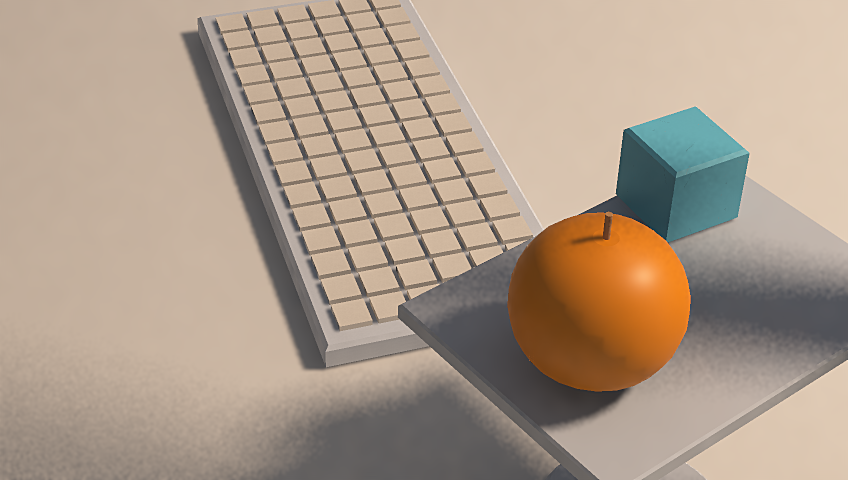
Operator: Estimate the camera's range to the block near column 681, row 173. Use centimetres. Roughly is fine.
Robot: 60 centimetres
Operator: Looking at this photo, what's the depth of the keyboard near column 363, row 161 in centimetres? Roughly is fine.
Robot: 85 centimetres
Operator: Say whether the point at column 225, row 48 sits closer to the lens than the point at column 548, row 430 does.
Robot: nope
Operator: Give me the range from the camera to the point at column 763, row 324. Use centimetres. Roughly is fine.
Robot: 59 centimetres
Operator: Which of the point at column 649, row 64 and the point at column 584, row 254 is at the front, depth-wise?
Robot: the point at column 584, row 254
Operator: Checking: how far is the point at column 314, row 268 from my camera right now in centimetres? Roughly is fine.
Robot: 78 centimetres
